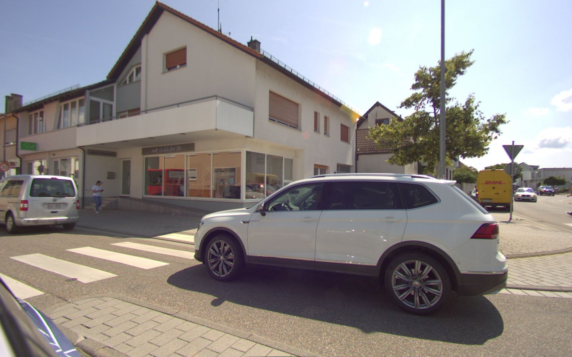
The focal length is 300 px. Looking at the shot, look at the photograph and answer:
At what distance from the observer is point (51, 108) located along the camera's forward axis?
1976 centimetres

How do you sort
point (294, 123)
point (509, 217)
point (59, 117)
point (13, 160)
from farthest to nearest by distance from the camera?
point (13, 160) > point (59, 117) > point (294, 123) > point (509, 217)

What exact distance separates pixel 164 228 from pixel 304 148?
8.92 metres

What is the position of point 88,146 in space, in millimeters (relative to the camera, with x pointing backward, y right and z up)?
(-17208, -11175, 1736)

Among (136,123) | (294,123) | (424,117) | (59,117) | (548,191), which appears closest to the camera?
(424,117)

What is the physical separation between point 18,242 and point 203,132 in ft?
22.1

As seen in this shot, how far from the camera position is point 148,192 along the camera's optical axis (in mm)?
17636

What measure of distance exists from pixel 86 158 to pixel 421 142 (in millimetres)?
17719

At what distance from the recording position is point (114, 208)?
16.6 metres

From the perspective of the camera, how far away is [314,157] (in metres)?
17.6

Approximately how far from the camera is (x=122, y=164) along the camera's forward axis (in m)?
19.0

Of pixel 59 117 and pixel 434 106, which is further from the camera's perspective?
pixel 59 117

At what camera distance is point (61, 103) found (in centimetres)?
1904

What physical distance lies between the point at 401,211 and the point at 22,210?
1013 centimetres

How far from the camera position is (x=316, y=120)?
18356mm

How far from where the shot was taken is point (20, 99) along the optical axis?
93.3 feet

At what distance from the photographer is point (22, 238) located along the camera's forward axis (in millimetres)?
8267

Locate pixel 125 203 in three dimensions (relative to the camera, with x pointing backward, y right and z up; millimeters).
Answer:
(-16238, -8513, -1391)

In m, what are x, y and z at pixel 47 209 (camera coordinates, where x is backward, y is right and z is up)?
(-8.83, -6.96, -0.93)

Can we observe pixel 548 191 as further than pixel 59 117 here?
Yes

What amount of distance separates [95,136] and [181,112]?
22.6ft

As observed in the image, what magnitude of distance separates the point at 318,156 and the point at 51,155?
17.5 metres

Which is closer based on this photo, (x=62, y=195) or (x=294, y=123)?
(x=62, y=195)
